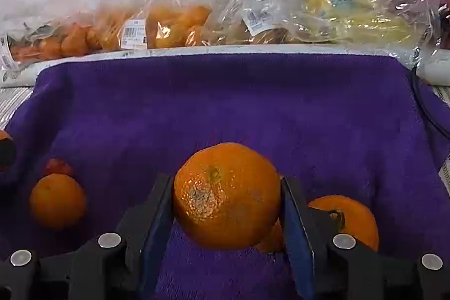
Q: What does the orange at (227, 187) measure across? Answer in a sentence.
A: I'd say 3.9 cm.
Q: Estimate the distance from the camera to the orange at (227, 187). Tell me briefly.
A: Depth: 10.0 cm.
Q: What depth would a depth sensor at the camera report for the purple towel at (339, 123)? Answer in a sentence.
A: The purple towel at (339, 123) sits about 20.5 cm away.
